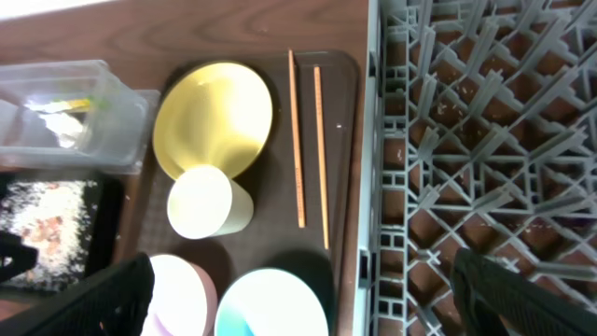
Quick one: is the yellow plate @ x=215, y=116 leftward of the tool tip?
yes

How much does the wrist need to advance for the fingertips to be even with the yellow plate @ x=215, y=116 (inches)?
14.1 inches

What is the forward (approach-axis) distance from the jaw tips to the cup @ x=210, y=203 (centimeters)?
20.1 centimeters

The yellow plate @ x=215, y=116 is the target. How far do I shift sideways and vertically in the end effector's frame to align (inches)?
left: 4.7 inches, down: 1.8 inches

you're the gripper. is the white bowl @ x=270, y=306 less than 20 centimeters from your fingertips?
no

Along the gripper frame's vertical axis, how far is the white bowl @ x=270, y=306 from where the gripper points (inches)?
down: 8.5 inches

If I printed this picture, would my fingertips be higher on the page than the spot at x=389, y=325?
yes

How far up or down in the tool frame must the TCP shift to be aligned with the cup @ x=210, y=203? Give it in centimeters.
down: 9.7 centimeters

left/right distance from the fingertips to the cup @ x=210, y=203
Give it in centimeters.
left: 9.1 centimeters

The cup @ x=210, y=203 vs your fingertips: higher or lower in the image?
higher

